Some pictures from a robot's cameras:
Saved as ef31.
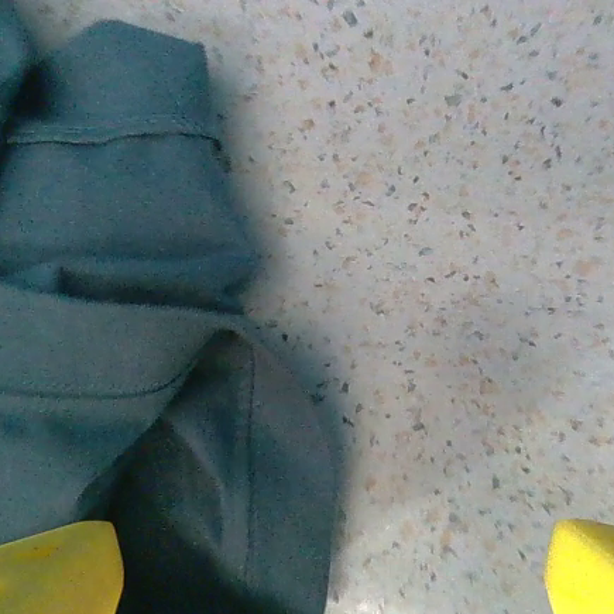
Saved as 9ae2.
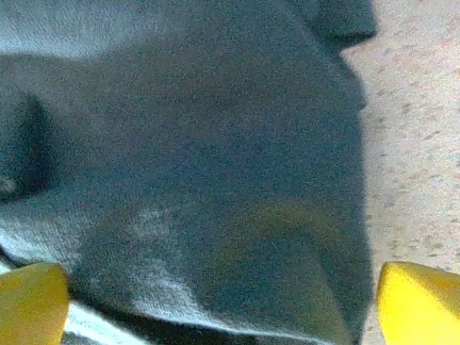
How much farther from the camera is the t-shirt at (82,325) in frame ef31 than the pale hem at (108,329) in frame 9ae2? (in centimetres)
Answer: 3.9
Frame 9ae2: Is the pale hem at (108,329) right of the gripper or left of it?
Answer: left
